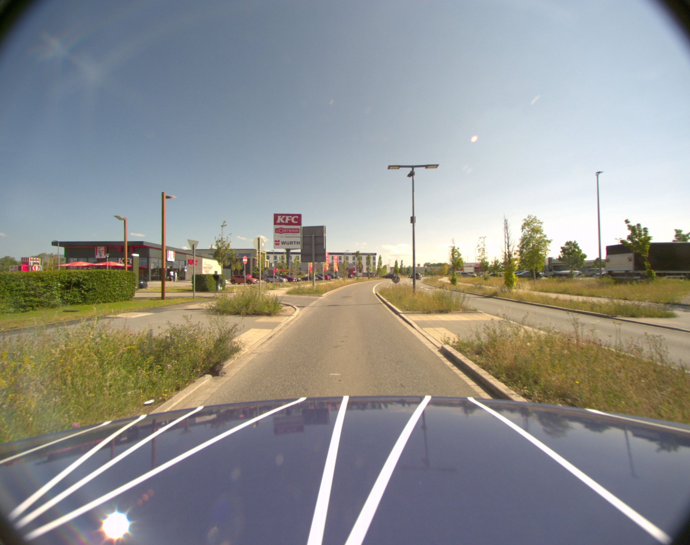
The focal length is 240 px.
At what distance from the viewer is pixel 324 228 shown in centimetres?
2331

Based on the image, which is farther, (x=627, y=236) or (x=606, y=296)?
(x=627, y=236)

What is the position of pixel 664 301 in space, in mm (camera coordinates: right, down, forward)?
(16177, 1349, 12333)

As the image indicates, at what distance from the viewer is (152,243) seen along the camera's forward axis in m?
40.4

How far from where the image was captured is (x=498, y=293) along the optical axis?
54.9 ft

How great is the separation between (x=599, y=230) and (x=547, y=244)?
521 cm

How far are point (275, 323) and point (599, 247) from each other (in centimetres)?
3107

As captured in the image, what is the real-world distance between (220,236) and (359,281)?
27.1 m

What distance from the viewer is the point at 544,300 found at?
41.0ft

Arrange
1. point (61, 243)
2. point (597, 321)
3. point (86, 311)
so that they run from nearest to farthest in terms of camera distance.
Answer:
point (597, 321)
point (86, 311)
point (61, 243)

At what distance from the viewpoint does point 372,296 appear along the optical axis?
17495 millimetres

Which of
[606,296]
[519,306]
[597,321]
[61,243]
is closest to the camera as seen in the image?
[597,321]

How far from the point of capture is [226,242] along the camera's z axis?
2152 cm

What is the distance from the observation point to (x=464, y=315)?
867cm

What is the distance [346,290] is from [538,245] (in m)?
18.5

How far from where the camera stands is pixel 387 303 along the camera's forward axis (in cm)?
1243

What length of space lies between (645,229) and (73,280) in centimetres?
3513

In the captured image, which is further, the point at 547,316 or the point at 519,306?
the point at 519,306

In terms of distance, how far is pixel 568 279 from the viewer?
87.6 ft

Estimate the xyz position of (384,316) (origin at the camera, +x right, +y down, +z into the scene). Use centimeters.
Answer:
(145, 158, 925)

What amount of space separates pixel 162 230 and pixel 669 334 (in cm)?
2054

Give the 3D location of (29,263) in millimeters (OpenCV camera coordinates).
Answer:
(-46084, -1707, 35192)

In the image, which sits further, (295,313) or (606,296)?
(606,296)
